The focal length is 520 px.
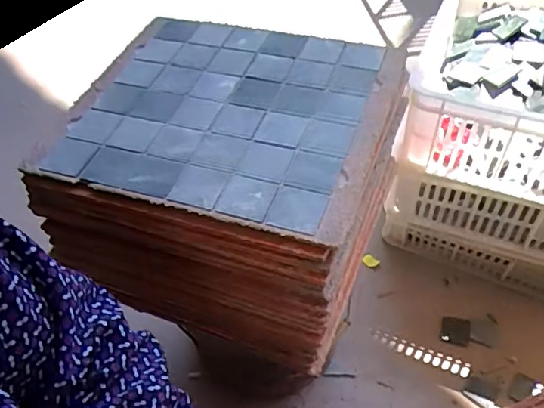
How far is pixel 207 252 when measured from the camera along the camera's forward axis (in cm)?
53.0

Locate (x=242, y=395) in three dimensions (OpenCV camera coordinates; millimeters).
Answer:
(-52, 335, 917)

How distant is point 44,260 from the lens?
344mm

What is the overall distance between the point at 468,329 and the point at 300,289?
0.585m

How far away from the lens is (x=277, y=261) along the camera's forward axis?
504 millimetres

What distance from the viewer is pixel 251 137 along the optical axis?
1.850ft

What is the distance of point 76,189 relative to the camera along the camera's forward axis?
536mm

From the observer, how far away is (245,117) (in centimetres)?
57.8

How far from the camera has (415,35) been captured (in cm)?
123.4

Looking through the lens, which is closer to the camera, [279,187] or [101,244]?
[279,187]

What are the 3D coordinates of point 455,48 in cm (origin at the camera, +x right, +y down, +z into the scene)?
(30.9, -26.2, 88.3)

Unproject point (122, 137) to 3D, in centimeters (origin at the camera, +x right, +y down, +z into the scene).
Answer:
(-16.0, -7.2, 56.2)

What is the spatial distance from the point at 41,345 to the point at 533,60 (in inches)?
30.58

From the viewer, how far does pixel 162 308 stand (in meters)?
0.612

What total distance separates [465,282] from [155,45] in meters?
0.735

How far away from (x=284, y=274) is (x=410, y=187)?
0.423 metres

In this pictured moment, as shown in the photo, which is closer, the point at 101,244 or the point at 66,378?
the point at 66,378

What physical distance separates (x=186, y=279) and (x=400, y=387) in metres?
0.547

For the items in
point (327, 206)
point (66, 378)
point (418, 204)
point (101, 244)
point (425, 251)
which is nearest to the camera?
point (66, 378)

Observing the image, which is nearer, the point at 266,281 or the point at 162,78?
the point at 266,281

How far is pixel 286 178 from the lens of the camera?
532mm

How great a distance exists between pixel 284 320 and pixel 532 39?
61.3 centimetres

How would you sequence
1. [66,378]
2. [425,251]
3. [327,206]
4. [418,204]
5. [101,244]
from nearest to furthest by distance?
[66,378] → [327,206] → [101,244] → [418,204] → [425,251]
